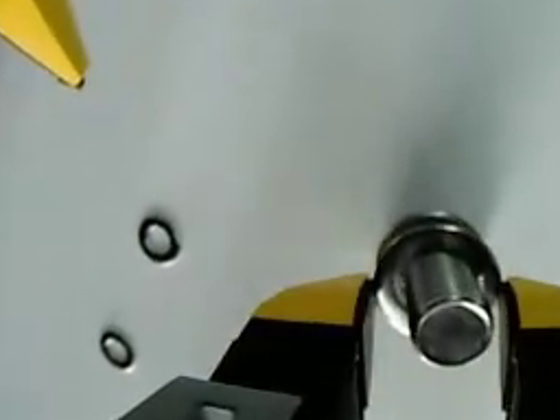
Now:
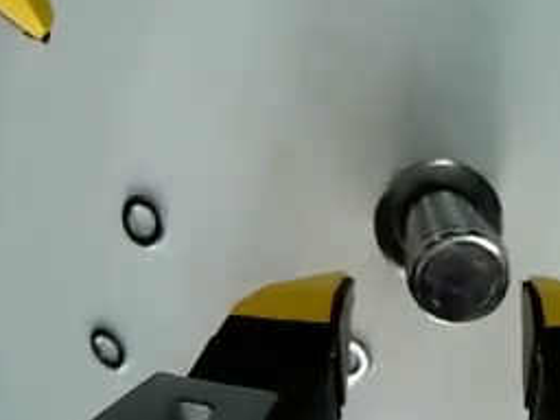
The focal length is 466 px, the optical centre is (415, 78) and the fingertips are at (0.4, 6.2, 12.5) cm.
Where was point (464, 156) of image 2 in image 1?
[463, 208]
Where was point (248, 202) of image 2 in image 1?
[259, 228]
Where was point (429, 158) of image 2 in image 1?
[431, 210]
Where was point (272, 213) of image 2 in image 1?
[281, 238]
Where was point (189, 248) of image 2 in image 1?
[202, 264]
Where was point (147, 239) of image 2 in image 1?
[162, 256]
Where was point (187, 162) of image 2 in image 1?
[202, 191]
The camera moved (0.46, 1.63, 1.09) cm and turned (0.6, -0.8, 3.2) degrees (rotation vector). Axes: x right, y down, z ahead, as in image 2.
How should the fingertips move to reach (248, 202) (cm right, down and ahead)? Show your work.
Match in image 1: (259, 228)
Lens distortion: too large to triangulate
Depth by eye ≈ 13.7 cm
Right of the camera ≈ -5.3 cm
Down from the camera ≈ 3.9 cm
From the fingertips = (right, down, depth) - fingertips = (-5.3, 3.9, 13.7) - (0.4, 6.2, 12.5) = (-5.7, -2.3, 1.2) cm
Between the fingers? no
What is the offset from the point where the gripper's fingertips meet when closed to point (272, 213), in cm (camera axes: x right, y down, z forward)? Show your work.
Match in image 1: (281, 238)
Lens distortion: too large to triangulate
Depth by eye ≈ 13.7 cm
Right of the camera ≈ -4.5 cm
Down from the camera ≈ 4.2 cm
From the fingertips = (right, down, depth) - fingertips = (-4.5, 4.2, 13.7) - (0.4, 6.2, 12.5) = (-4.9, -2.0, 1.2) cm
Between the fingers? no
